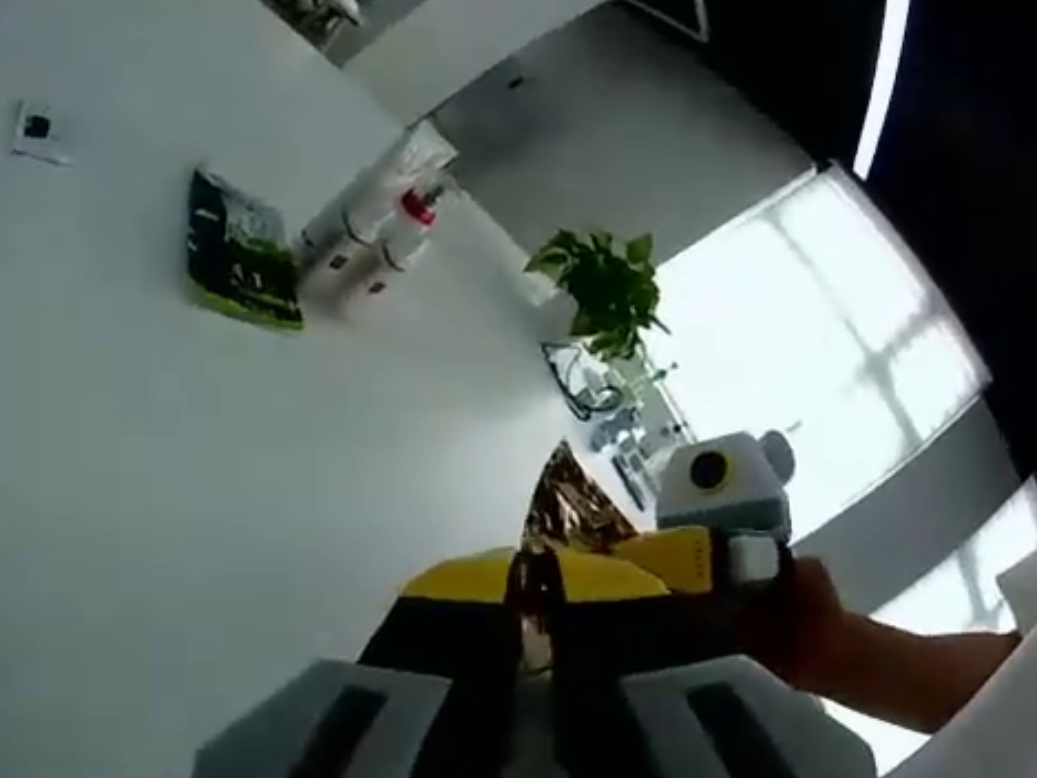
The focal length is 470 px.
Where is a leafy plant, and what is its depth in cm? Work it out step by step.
Location: (611, 284)
Opposite edges: (577, 235), (641, 331)
Apparent size = sqrt((641 - 577)**2 + (331 - 235)**2) = 115 px
Actual size ~ 30.7 cm
Distance = focal length * actual size / apparent size = 470 * 30.7 / 115 = 125.5 cm
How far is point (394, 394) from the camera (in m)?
0.448
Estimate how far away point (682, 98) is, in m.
2.865
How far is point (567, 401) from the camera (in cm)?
106.3
